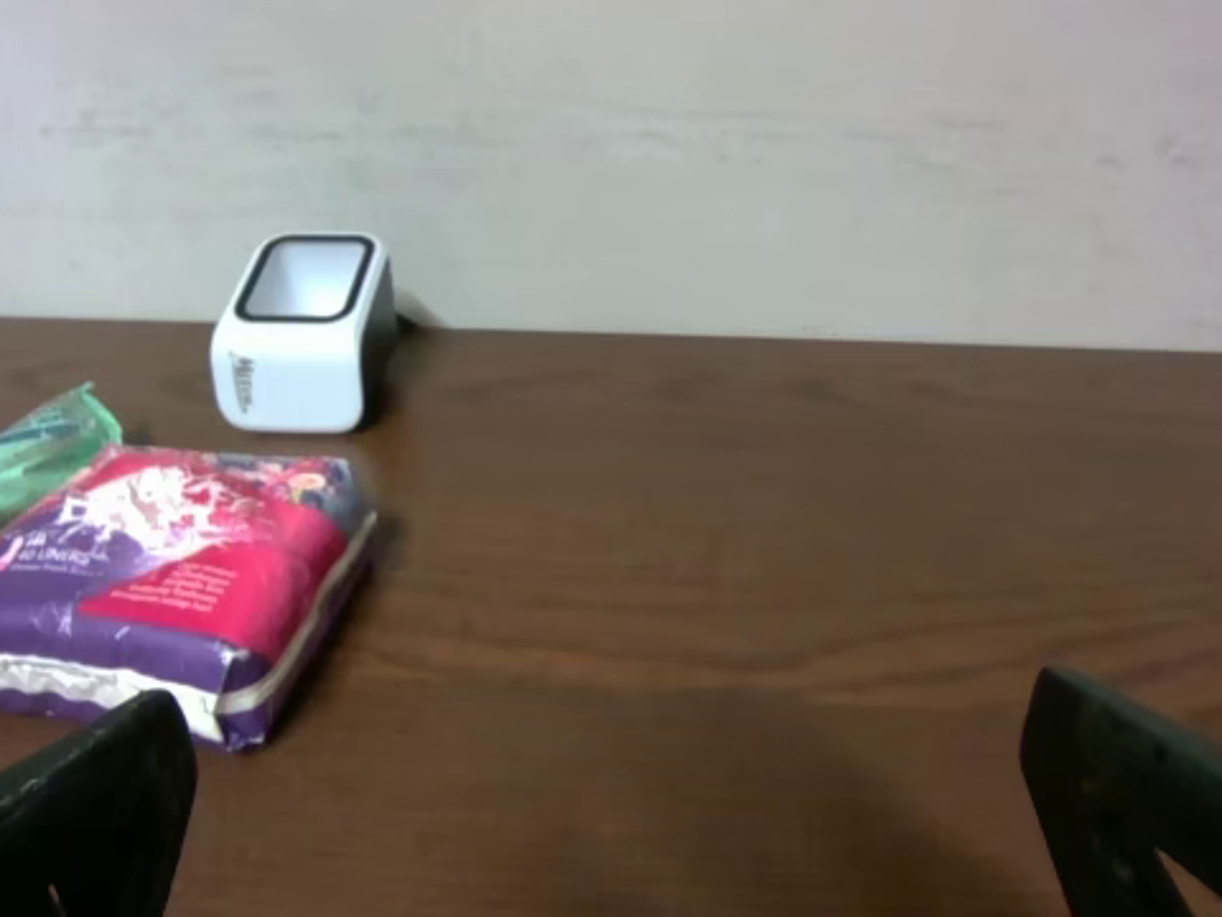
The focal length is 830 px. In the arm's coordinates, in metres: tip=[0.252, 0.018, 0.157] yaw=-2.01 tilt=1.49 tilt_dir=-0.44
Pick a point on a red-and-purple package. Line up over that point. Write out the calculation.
Red-and-purple package: pixel (166, 582)
Spot straight below the gripper: below the picture
Error right in the picture ≈ -0.152 m
Error up in the picture ≈ 0.163 m
Picture right, in the arm's axes = (cos(yaw), sin(yaw)) = (cos(-2.01), sin(-2.01)) = (-0.425, -0.905)
Picture up, in the arm's axes = (-sin(yaw), cos(yaw)) = (0.905, -0.425)
Move = error right * picture right + error up * picture up = -0.152 * (-0.425, -0.905) + 0.163 * (0.905, -0.425) = (0.212, 0.068) m
Target = tip + move = (0.252, 0.018) + (0.212, 0.068) = (0.464, 0.086) m
Length of the move = sqrt(0.212^2 + 0.068^2) = 0.223 m
Lined up to begin with (within 0.02 m)? 0.223 >= 0.02, so no
